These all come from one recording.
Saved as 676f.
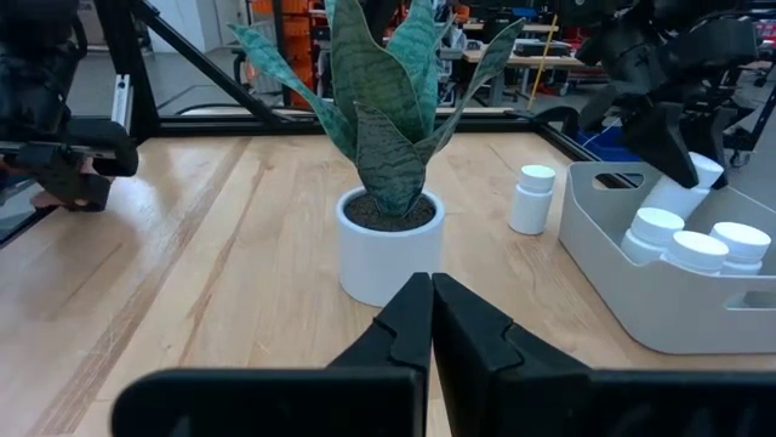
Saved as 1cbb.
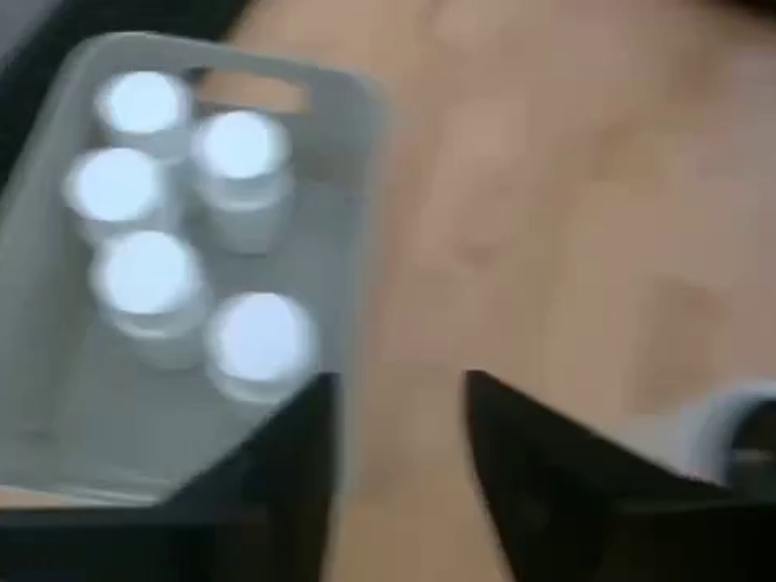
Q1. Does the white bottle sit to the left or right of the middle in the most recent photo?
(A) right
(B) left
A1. B

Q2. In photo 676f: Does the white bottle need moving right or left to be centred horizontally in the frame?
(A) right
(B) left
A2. B

